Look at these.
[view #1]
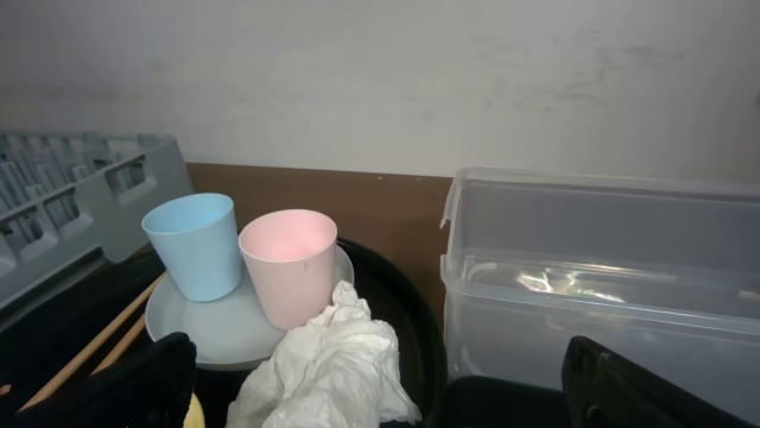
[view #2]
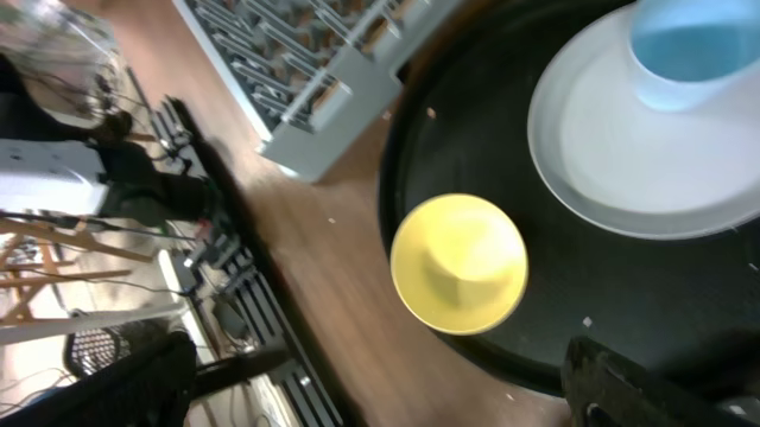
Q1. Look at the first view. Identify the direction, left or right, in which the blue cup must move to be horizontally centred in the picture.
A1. Right.

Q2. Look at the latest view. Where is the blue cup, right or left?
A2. Right.

